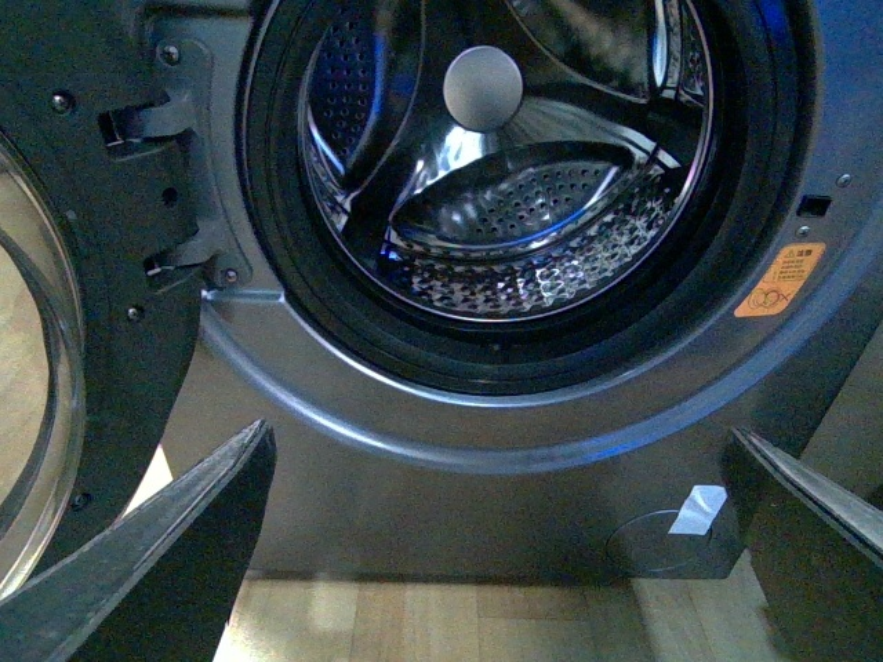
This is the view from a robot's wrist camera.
What depth does the camera see the washing machine at? The washing machine sits 50.7 centimetres from the camera.
What does the orange sticker measure lengthwise? The estimated length of the orange sticker is 6.5 centimetres.
how far the washing machine at pixel [604, 295] from the orange sticker at pixel [795, 262] As the crow flies, the washing machine at pixel [604, 295] to the orange sticker at pixel [795, 262] is 15.4 centimetres.
